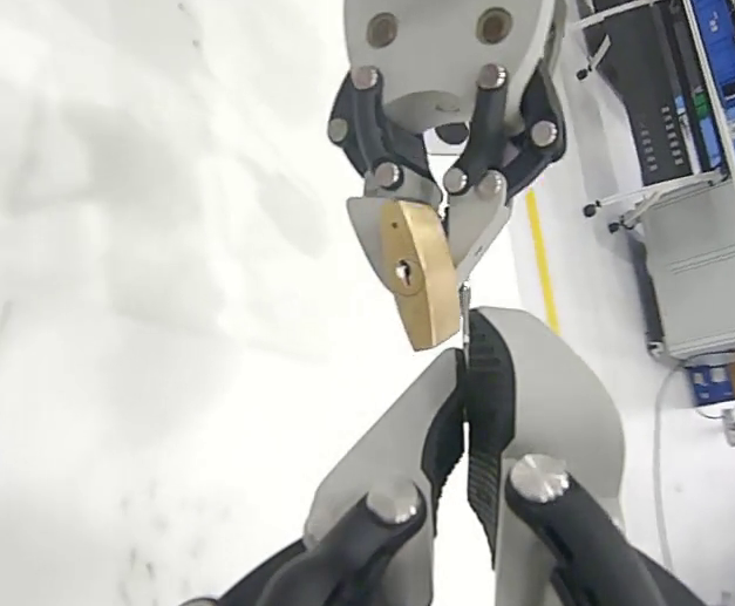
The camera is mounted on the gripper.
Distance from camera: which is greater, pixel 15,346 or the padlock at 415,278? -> pixel 15,346
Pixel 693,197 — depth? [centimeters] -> 317.9
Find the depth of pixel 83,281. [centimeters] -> 27.7
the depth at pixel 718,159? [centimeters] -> 278.1
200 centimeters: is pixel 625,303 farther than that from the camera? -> Yes.
